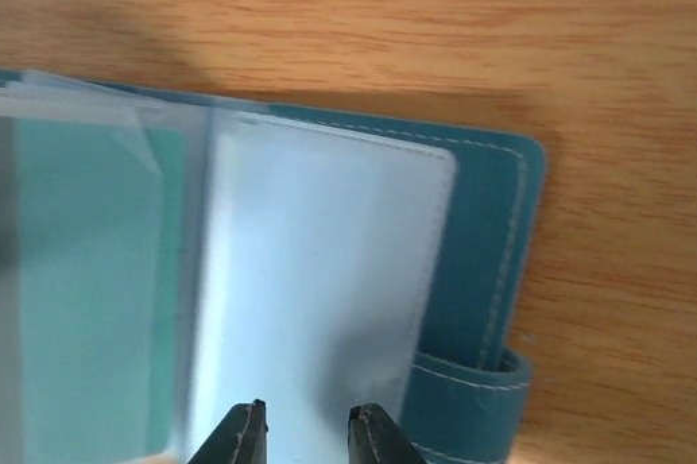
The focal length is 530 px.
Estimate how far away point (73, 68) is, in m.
0.149
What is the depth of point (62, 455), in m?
0.126
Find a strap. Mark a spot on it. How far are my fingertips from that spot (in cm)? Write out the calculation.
Where the fingertips would meet: at (307, 432), depth ≈ 9.5 cm
Strap: at (486, 402), depth ≈ 9.4 cm
Ahead = object depth - fingertip depth = 9.4 - 9.5 = -0.1 cm
Right of the fingertips ≈ 3.2 cm
Down from the fingertips ≈ -0.6 cm
Straight-line distance = √(ahead² + right² + down²) = √((-0.1)² + 3.2² + (-0.6)²) = 3.3 cm
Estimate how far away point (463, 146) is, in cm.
10.1
